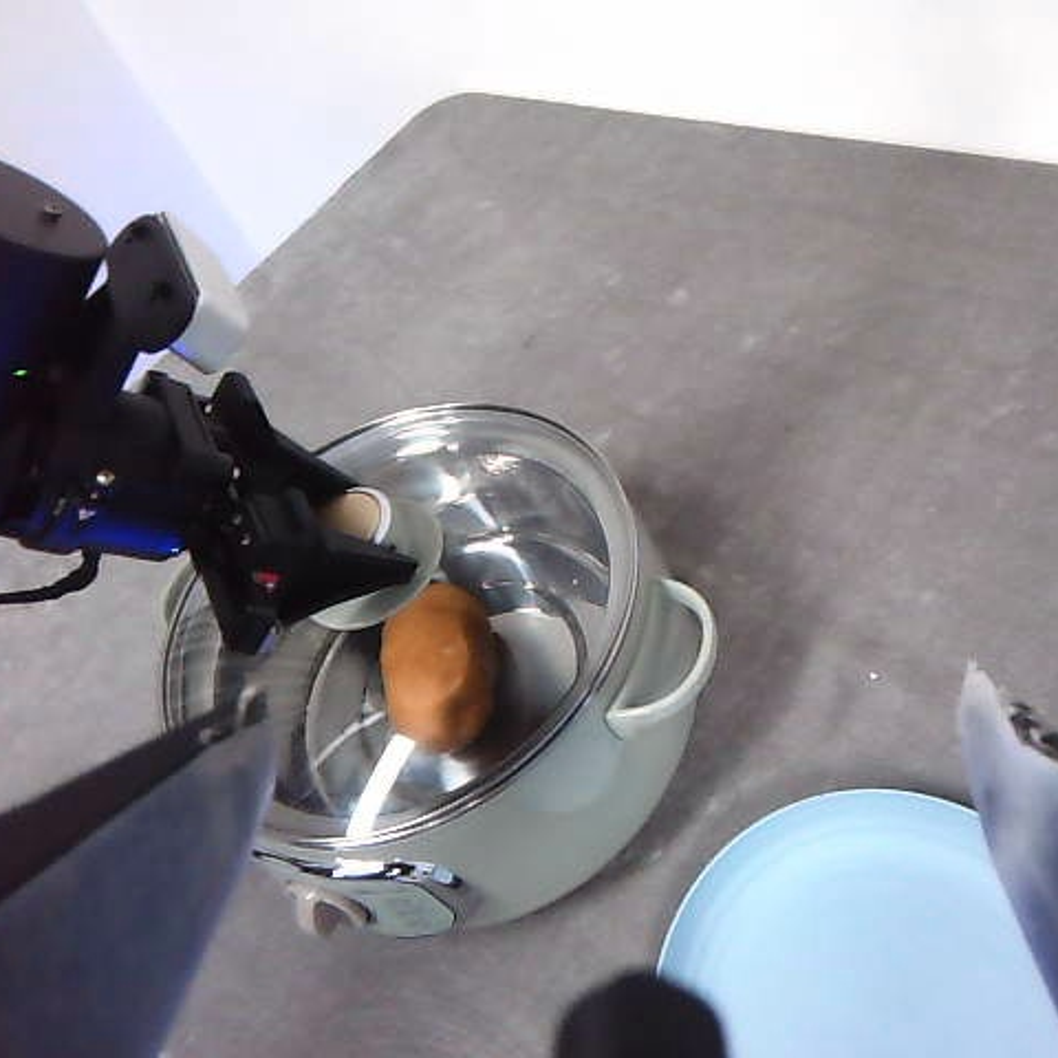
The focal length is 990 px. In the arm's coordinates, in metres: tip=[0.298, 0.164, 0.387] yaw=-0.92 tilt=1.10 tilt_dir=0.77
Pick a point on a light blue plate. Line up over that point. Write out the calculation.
Light blue plate: pixel (851, 926)
Where the gripper would land: below the picture
Offset right in the picture ≈ 0.026 m
Offset up in the picture ≈ 0.093 m
Picture right, in the arm's axes = (cos(yaw), sin(yaw)) = (cos(-0.92), sin(-0.92)) = (0.606, -0.796)
Picture up, in the arm's axes = (-sin(yaw), cos(yaw)) = (0.796, 0.606)
Move = offset right × picture right + offset up × picture up = 0.026 × (0.606, -0.796) + 0.093 × (0.796, 0.606) = (0.090, 0.036) m
Target = tip + move = (0.298, 0.164) + (0.090, 0.036) = (0.388, 0.200) m
Length of the move = √(0.090² + 0.036²) = 0.097 m
Already lined up (within 0.02 m)? 0.097 ≥ 0.02, so no
